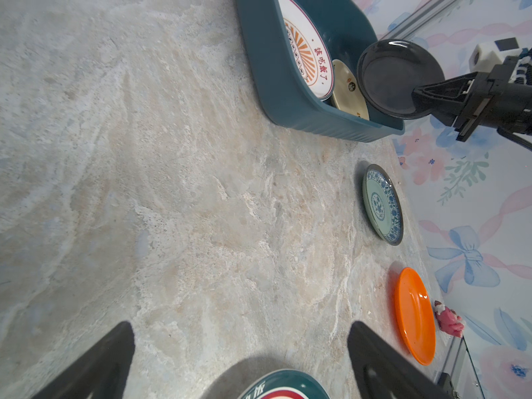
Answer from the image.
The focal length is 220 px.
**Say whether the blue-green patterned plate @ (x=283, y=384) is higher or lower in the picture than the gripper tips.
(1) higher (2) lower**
(2) lower

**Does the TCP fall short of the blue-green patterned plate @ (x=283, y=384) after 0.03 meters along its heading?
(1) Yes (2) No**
(1) Yes

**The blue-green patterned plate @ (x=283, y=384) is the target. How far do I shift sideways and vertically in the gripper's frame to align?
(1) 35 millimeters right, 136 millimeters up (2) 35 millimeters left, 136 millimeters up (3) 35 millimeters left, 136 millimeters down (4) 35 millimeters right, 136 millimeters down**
(4) 35 millimeters right, 136 millimeters down

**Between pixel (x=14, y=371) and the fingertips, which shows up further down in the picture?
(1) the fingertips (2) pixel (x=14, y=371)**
(2) pixel (x=14, y=371)

